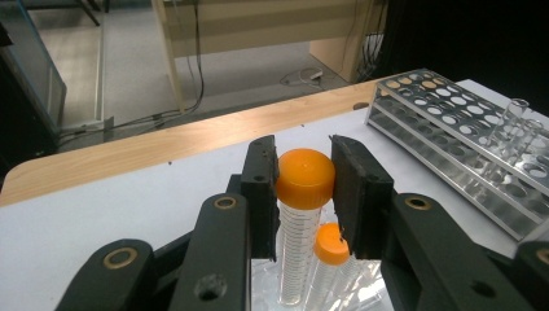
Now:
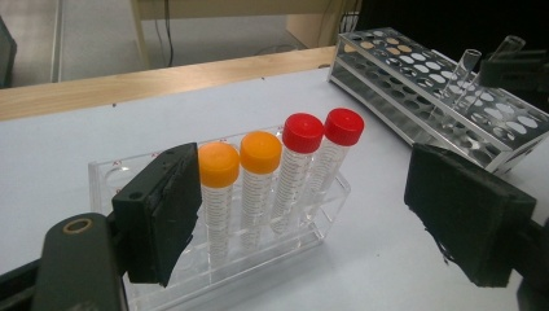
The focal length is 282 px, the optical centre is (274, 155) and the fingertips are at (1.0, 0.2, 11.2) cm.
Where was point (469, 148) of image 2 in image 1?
[524, 198]
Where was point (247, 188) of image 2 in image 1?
[319, 277]
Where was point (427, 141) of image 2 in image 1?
[475, 188]
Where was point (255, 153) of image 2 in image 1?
[327, 246]
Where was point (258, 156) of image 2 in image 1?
[329, 249]
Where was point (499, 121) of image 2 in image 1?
out of view
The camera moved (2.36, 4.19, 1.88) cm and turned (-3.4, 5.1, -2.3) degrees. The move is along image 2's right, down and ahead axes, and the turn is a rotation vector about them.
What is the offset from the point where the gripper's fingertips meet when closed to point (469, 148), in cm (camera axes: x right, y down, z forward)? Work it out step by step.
Match in image 1: (524, 198)
Lens distortion: small
Corrected for the turn = (524, 198) rotated by (3.4, -5.1, 2.3) degrees = (479, 187)
Disparity in y = 187 − 148 = 39 px
Pixels from centre = 187 − 155 = 32 px
Depth = (focal length × move down − pixels from centre × move ahead) / disparity = (282 × 4.19 − 32 × 1.88) / 39 = (1181.58 − 60.16) / 39 = 1121.42 / 39 = 28.8 cm
Right of the camera ≈ 20.1 cm
Down from the camera ≈ -0.8 cm
Offset = (right, down, depth) − fingertips = (20.1, -0.8, 28.8) − (1.0, 0.2, 11.2) = (19.1, -1.0, 17.6) cm
If I closed now, would that point be between the fingertips? no
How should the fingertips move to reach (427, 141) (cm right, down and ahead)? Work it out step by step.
Match in image 1: (475, 188)
Lens distortion: small
Corrected for the turn = (475, 188) rotated by (3.4, -5.1, 2.3) degrees = (437, 177)
Disparity in y = 177 − 141 = 36 px
Pixels from centre = 177 − 155 = 22 px
Depth = (focal length × move down − pixels from centre × move ahead) / disparity = (282 × 4.19 − 22 × 1.88) / 36 = (1181.58 − 41.36) / 36 = 1140.22 / 36 = 31.7 cm
Right of the camera ≈ 17.4 cm
Down from the camera ≈ -1.6 cm
Offset = (right, down, depth) − fingertips = (17.4, -1.6, 31.7) − (1.0, 0.2, 11.2) = (16.4, -1.8, 20.5) cm
If I closed now, would that point be between the fingertips? no
